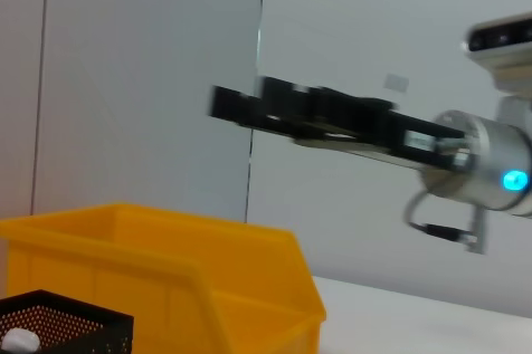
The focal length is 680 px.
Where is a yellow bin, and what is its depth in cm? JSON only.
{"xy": [225, 335], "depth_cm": 42.8}
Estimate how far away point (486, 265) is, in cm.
84.6
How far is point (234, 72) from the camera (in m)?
0.899
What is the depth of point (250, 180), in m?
0.964
